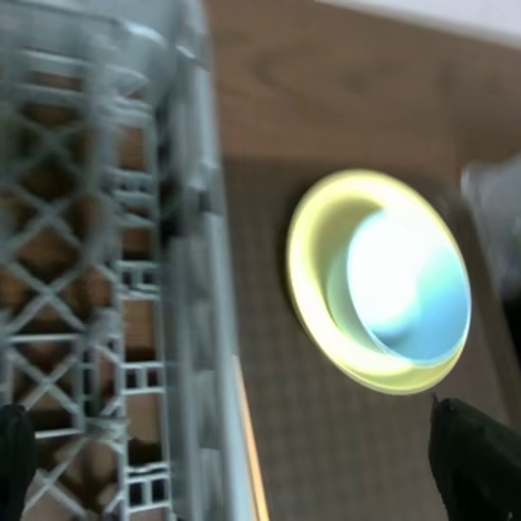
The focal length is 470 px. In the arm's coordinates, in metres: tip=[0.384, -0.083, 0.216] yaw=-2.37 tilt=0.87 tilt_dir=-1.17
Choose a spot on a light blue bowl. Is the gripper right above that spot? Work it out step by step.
Light blue bowl: at (400, 298)
Spot straight below the gripper: (83, 427)
Gap right in the image ≈ 0.260 m
Gap up in the image ≈ 0.108 m
Image right, in the arm's axes = (cos(yaw), sin(yaw)) = (cos(-2.37), sin(-2.37)) = (-0.717, -0.697)
Image up, in the arm's axes = (-sin(yaw), cos(yaw)) = (0.697, -0.717)
Move = gap right × image right + gap up × image up = 0.260 × (-0.717, -0.697) + 0.108 × (0.697, -0.717) = (-0.111, -0.259) m
Goal = tip + move = (0.384, -0.083) + (-0.111, -0.259) = (0.273, -0.342) m
Distance to move = √((-0.111)² + (-0.259)²) = 0.282 m
Lined up (within 0.02 m)? 0.282 ≥ 0.02, so no
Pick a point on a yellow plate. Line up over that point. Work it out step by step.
Yellow plate: at (355, 193)
Spot straight below the gripper: (83, 427)
Gap right in the image ≈ 0.210 m
Gap up in the image ≈ 0.195 m
Image right, in the arm's axes = (cos(yaw), sin(yaw)) = (cos(-2.37), sin(-2.37)) = (-0.717, -0.697)
Image up, in the arm's axes = (-sin(yaw), cos(yaw)) = (0.697, -0.717)
Move = gap right × image right + gap up × image up = 0.210 × (-0.717, -0.697) + 0.195 × (0.697, -0.717) = (-0.015, -0.286) m
Goal = tip + move = (0.384, -0.083) + (-0.015, -0.286) = (0.369, -0.369) m
Distance to move = √((-0.015)² + (-0.286)²) = 0.286 m
Lined up before moving (within 0.02 m)? 0.286 ≥ 0.02, so no
